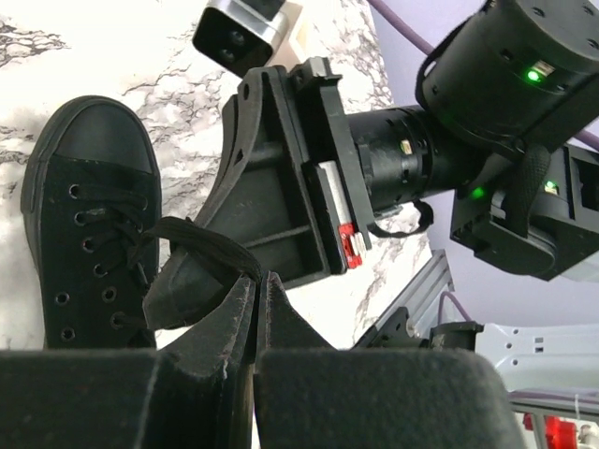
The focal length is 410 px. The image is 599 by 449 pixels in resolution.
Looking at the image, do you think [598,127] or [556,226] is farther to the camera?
[598,127]

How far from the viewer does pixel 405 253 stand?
0.685 meters

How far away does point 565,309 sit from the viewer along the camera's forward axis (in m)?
0.712

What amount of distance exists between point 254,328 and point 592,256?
229 mm

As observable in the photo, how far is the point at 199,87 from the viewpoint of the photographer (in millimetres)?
376

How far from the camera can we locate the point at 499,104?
0.187 m

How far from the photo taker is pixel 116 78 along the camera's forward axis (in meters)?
0.310

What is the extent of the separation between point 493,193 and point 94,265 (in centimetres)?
23.0

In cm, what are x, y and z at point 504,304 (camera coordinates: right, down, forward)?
(38.3, 15.0, 77.0)

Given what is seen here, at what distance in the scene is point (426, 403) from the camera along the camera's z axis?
32 mm

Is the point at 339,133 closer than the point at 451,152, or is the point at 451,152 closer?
the point at 339,133

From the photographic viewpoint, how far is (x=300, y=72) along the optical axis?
18.3 cm

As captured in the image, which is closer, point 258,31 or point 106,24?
point 258,31

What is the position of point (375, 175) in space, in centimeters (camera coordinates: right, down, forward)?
(3.7, -2.4, 20.2)

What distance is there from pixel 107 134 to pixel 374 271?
435 mm

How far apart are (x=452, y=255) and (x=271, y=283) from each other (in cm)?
74.4

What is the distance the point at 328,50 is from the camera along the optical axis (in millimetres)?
572

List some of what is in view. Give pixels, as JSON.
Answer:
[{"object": "black lace", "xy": [207, 245]}]
